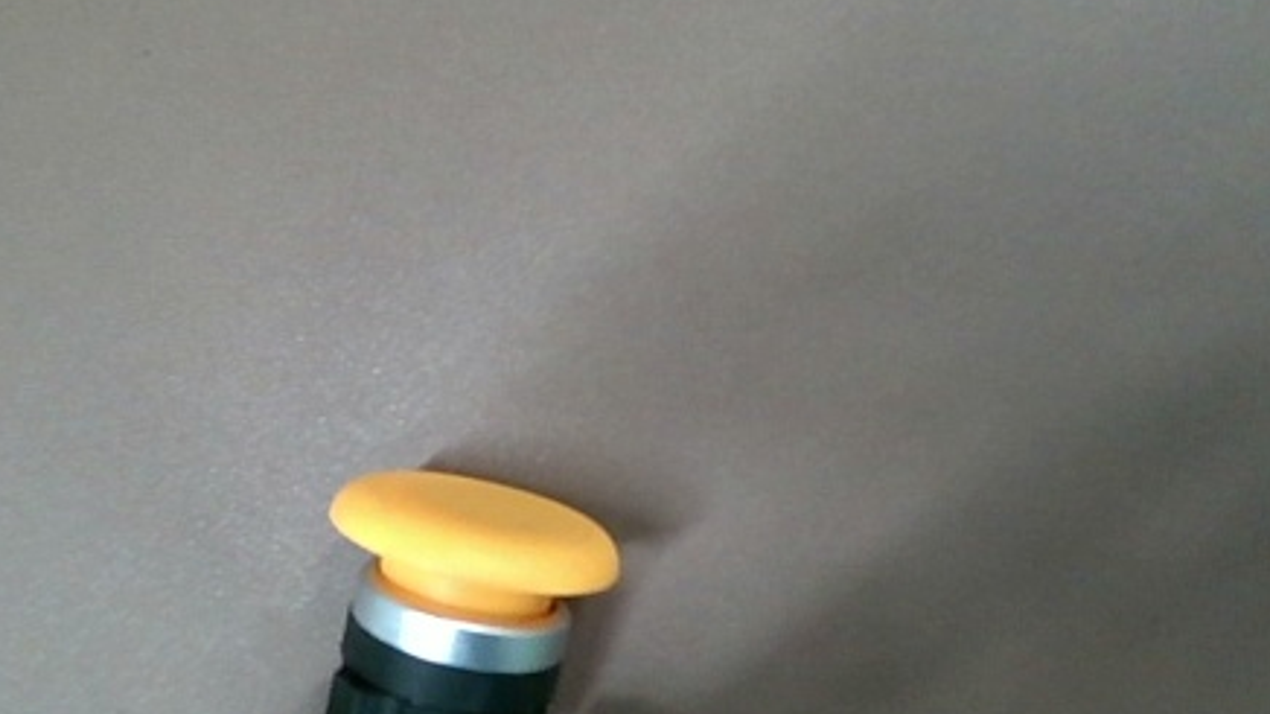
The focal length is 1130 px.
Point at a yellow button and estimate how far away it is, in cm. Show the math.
Location: (479, 549)
Endpoints: (334, 521), (617, 578)
Span in pixels = √((617 − 334)² + (578 − 521)²) = 289 px
Physical span ≈ 3.8 cm
Depth = focal length × physical span / span in pixels = 1130 × 3.8 / 289 = 14.9 cm
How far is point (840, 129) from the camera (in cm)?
16.3
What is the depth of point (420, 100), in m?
0.17
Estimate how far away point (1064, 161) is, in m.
0.16
